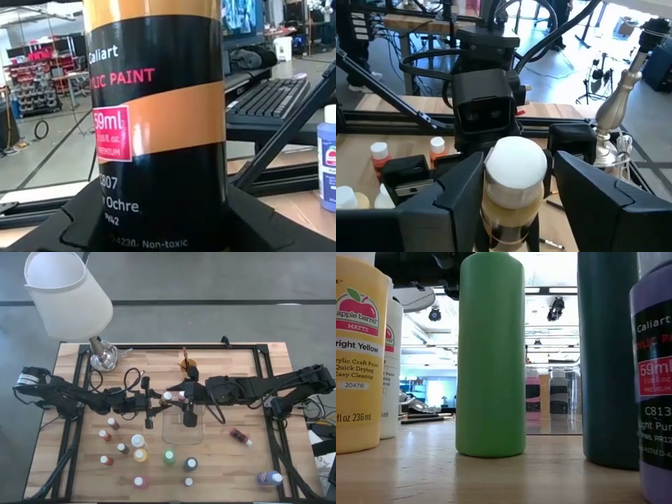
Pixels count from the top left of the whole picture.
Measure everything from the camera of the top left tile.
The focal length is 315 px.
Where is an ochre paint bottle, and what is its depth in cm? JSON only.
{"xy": [150, 117], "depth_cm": 6.9}
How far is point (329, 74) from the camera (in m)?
0.515
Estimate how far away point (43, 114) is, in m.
5.920
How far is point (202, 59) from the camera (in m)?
0.070
